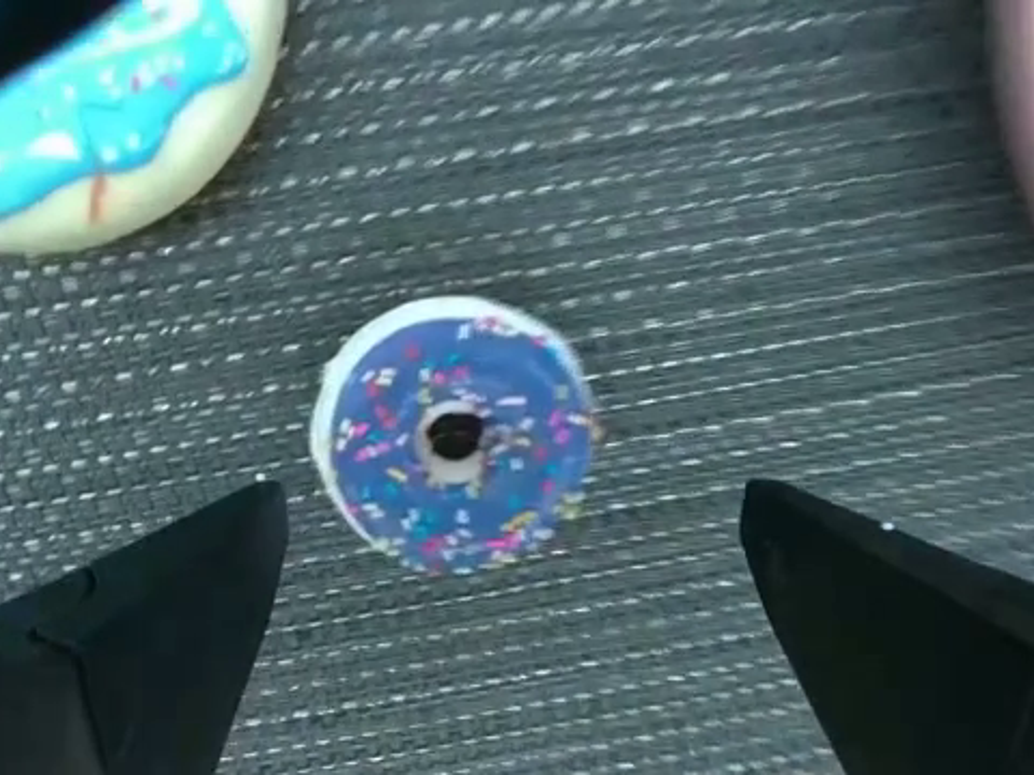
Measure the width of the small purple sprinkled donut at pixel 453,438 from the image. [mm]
49 mm.

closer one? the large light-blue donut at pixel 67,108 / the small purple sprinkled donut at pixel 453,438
The large light-blue donut.

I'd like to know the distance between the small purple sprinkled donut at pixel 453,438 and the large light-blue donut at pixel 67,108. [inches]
2.9 in.

